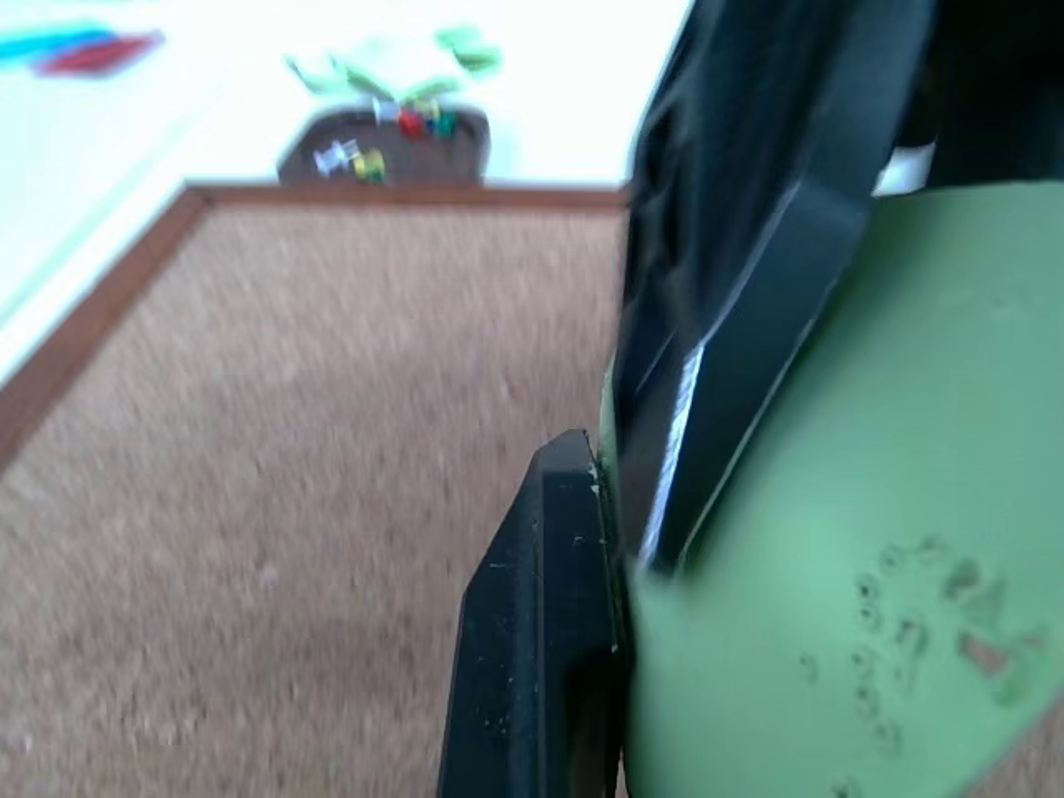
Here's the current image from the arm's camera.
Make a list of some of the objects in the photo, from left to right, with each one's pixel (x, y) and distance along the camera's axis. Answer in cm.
1. blue paper piece: [44, 42], 39.7 cm
2. red paper piece: [105, 57], 38.9 cm
3. brown cork board: [253, 486], 16.3 cm
4. colorful push pin: [336, 157], 28.5 cm
5. colorful push pin: [368, 167], 27.7 cm
6. colorful push pin: [389, 112], 31.4 cm
7. colorful push pin: [409, 123], 30.3 cm
8. colorful push pin: [428, 110], 31.0 cm
9. colorful push pin: [444, 127], 30.3 cm
10. dark brown tray: [461, 158], 28.3 cm

